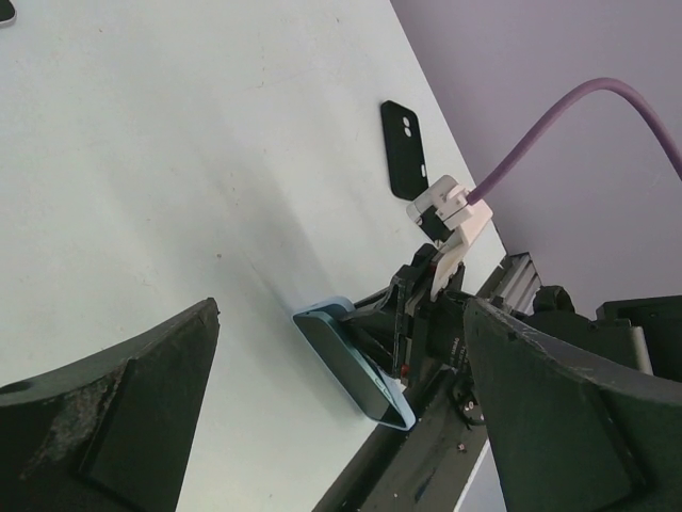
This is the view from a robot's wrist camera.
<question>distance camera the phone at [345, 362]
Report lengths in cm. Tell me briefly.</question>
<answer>Seen from the camera, the phone at [345, 362] lies at a depth of 40.2 cm.</answer>
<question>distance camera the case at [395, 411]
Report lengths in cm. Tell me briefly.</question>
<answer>Seen from the camera, the case at [395, 411] lies at a depth of 40.0 cm.</answer>
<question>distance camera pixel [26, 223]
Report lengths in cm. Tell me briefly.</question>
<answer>Seen from the camera, pixel [26, 223] lies at a depth of 28.4 cm.</answer>
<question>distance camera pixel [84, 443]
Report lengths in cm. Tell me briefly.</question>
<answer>Seen from the camera, pixel [84, 443] lies at a depth of 7.5 cm.</answer>
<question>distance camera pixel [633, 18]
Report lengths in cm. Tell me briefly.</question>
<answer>Seen from the camera, pixel [633, 18] lies at a depth of 58.9 cm.</answer>
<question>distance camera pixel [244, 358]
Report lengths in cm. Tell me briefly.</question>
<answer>Seen from the camera, pixel [244, 358] lies at a depth of 37.0 cm.</answer>
